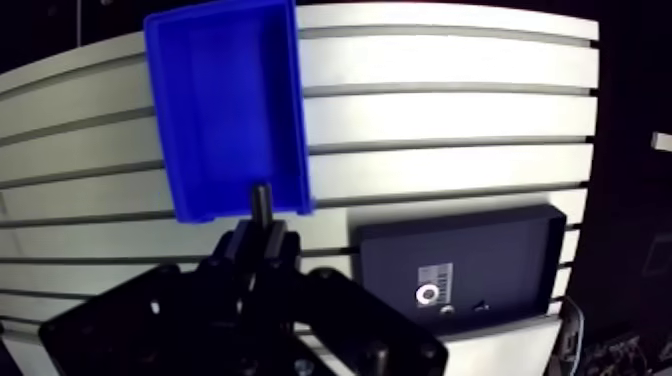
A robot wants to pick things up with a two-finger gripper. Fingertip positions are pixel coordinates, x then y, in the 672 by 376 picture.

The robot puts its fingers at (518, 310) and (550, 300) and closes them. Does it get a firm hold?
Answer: No

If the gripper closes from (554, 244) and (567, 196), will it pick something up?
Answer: No

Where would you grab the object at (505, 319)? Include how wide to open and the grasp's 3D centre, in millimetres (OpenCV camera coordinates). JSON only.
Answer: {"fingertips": [[488, 241], [500, 188]], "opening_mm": 55, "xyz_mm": [157, 16, 348]}

